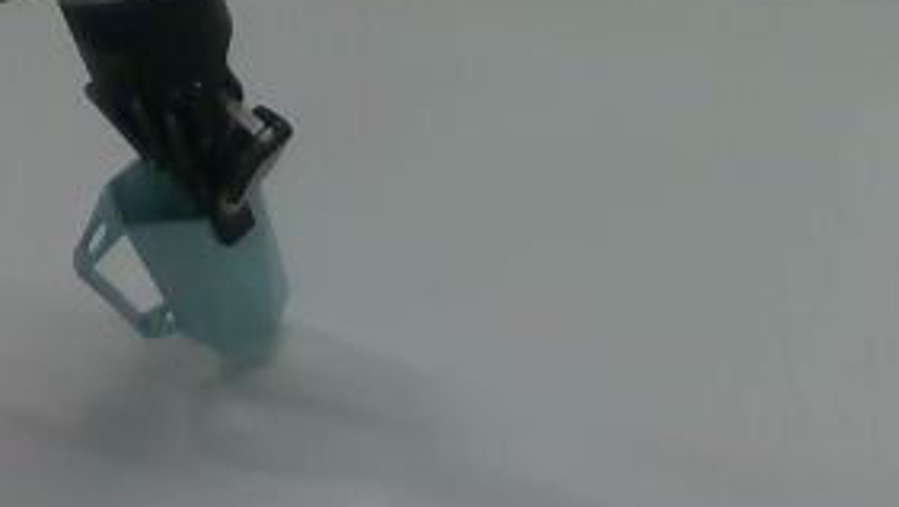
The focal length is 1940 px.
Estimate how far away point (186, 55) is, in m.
0.913
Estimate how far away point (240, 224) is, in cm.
100.7
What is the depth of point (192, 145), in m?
0.959
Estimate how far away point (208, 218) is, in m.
1.013
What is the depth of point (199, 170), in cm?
98.0
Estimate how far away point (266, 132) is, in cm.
93.5
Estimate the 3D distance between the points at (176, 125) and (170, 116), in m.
0.006
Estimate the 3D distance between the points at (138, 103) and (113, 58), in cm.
5.5
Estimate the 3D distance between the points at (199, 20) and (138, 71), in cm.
3.7
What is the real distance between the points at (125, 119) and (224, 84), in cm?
8.6
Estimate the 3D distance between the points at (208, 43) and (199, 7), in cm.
1.9
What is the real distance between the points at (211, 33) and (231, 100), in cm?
3.6
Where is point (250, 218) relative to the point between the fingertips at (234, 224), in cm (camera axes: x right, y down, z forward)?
1.0, -0.4, -1.4
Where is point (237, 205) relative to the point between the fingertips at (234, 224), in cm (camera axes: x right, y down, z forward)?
0.5, -1.2, -2.5
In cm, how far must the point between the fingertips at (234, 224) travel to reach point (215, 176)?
5.3
